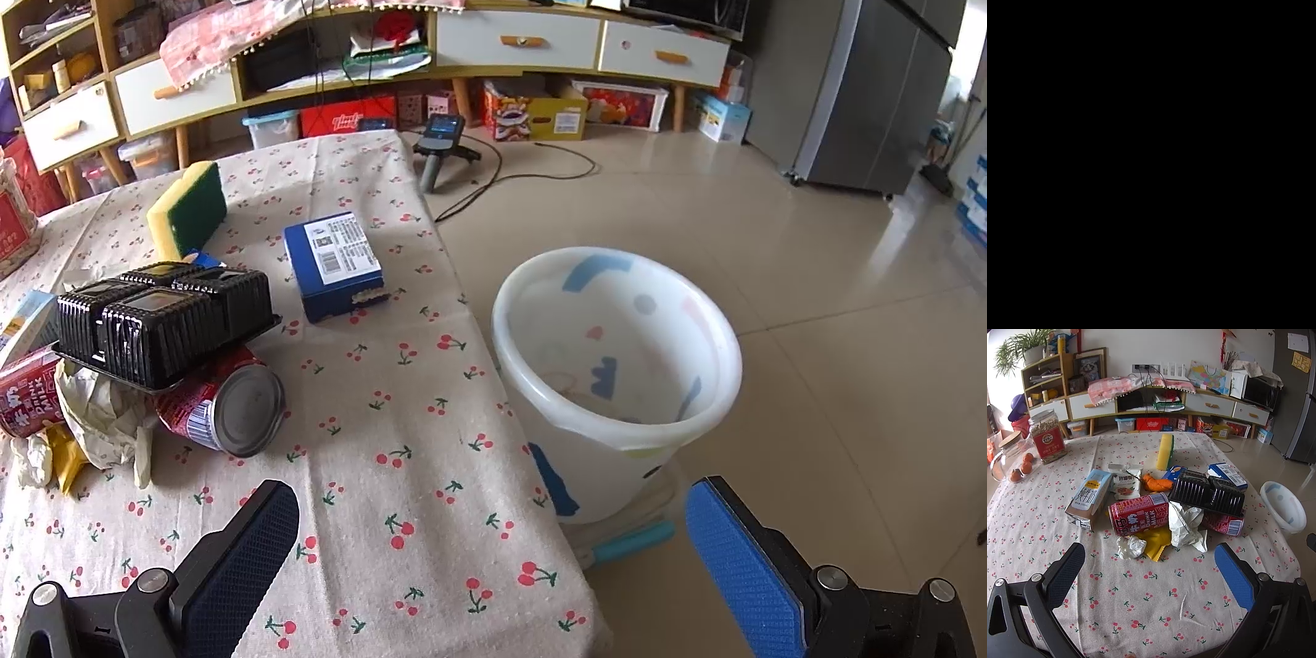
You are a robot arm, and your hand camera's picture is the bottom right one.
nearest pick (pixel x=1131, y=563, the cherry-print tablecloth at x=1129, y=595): the cherry-print tablecloth at x=1129, y=595
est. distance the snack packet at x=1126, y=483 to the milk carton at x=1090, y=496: 9.1 cm
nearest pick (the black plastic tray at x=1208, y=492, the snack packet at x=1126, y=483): the black plastic tray
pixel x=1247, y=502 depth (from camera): 29.9 cm
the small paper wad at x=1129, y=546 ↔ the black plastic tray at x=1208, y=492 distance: 13.1 cm
